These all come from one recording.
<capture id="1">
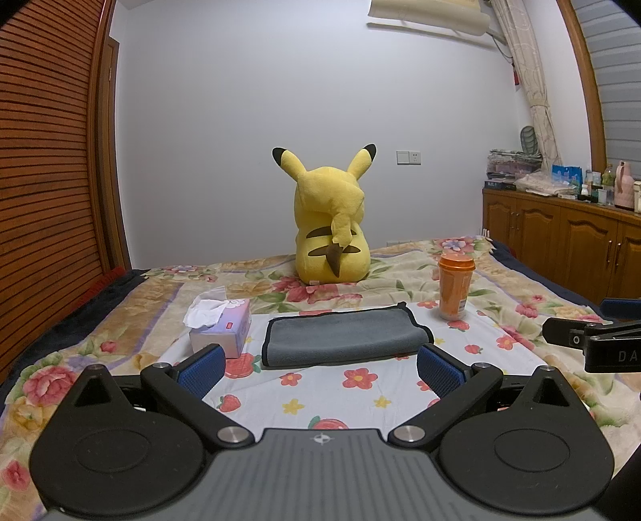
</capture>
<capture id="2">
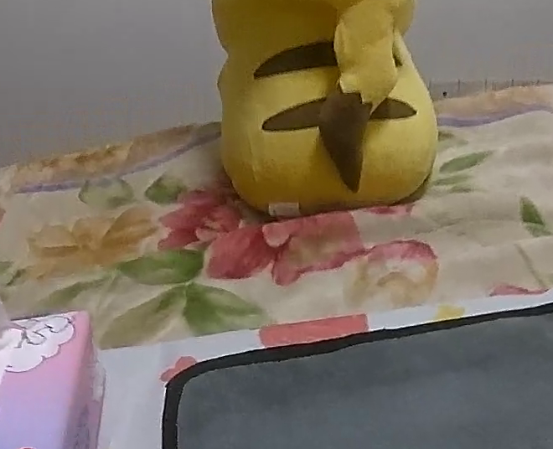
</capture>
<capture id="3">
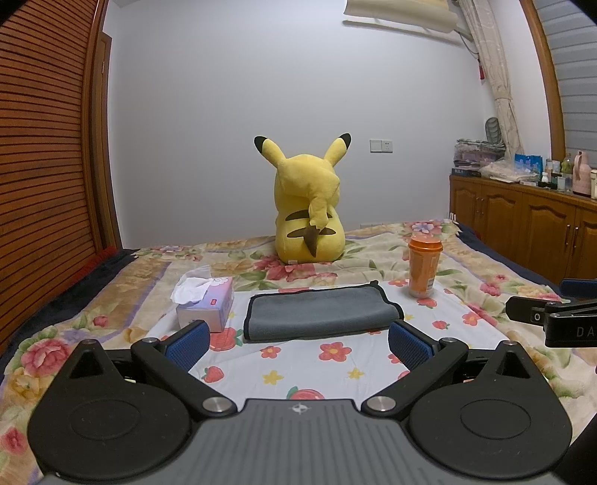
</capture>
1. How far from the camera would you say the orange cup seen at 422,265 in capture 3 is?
22.5 inches
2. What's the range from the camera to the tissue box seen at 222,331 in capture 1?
19.4 inches
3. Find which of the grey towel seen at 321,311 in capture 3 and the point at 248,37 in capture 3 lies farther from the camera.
the point at 248,37 in capture 3
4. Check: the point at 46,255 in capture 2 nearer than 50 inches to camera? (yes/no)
yes
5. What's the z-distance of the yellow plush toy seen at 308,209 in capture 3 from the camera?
34.2 inches
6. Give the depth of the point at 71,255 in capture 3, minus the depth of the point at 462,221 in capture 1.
-50.8 inches
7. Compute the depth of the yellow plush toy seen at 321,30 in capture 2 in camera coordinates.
23.0 inches
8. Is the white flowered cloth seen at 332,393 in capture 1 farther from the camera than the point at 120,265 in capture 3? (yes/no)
no
